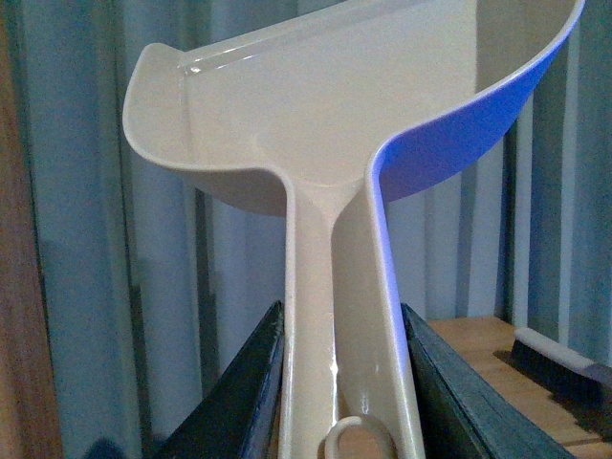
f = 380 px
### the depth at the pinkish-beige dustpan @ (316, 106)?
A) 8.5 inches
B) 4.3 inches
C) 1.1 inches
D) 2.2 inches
A

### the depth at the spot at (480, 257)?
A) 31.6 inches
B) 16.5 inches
A

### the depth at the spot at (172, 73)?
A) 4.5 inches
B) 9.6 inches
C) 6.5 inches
B

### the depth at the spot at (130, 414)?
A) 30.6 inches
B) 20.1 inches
A

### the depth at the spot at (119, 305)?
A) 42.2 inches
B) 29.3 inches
B

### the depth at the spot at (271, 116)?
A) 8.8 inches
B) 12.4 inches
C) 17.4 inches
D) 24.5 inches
A

